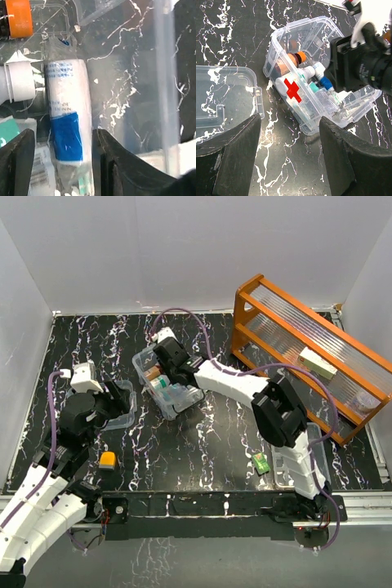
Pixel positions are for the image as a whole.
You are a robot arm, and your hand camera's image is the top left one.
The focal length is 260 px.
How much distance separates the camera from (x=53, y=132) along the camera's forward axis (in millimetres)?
197

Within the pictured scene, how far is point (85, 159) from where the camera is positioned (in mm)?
193

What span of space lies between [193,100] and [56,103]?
0.147 metres

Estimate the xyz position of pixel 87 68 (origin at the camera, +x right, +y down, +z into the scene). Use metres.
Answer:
(-0.009, -0.026, 0.227)

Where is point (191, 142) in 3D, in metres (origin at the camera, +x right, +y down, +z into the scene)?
(0.093, 0.045, 0.261)

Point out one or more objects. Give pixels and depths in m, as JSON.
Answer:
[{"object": "roll", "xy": [66, 108], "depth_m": 0.190}]

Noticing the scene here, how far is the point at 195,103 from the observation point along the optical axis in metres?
0.266

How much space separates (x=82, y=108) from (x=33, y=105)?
0.048 meters

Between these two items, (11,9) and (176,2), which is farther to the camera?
(176,2)

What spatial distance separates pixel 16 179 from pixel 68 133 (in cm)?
9.6

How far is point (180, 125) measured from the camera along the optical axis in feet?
0.863

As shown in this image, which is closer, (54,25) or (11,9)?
(11,9)

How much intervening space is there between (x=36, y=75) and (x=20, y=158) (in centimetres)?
11.8

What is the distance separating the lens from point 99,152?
0.364ft

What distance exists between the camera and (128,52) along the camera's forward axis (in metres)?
0.185

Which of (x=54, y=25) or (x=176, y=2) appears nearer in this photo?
(x=54, y=25)

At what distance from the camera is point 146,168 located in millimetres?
86

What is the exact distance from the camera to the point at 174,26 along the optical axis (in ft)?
0.829
